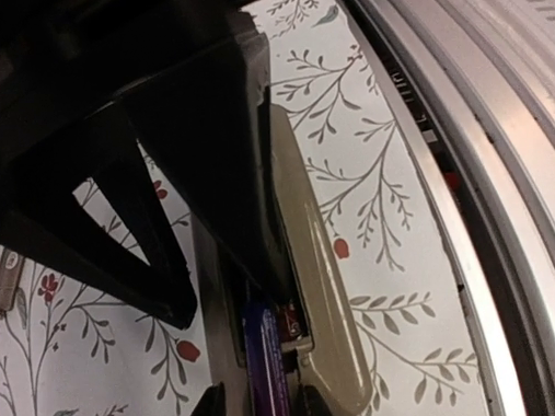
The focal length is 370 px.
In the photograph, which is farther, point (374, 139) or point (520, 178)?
point (374, 139)

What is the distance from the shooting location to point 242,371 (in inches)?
3.98

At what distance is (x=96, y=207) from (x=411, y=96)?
0.172 metres

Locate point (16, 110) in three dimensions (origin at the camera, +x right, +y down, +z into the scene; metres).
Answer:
(-0.048, -0.018, 0.056)

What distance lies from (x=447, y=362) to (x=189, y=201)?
0.097m

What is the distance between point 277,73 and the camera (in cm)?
19.6

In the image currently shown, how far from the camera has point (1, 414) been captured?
13.3 centimetres

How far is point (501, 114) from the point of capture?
0.148 meters

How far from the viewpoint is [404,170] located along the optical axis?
5.81 inches

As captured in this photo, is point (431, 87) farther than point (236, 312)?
Yes

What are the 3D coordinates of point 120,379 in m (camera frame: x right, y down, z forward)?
(-0.063, 0.070, 0.132)

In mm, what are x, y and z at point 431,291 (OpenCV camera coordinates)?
(54, 29, 121)

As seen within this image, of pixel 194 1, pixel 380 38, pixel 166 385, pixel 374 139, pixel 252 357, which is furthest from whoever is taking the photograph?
pixel 380 38

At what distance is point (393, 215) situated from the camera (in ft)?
0.457

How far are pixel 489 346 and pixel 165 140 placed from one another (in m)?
0.124

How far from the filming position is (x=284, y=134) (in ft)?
0.485

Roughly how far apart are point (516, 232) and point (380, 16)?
6.06 inches

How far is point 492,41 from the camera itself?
6.73 inches

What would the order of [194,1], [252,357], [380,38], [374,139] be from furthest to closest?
[380,38] > [374,139] > [252,357] > [194,1]

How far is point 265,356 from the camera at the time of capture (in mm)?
94

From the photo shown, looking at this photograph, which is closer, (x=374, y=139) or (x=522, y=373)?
(x=522, y=373)

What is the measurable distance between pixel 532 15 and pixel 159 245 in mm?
243

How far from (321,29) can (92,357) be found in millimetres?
216
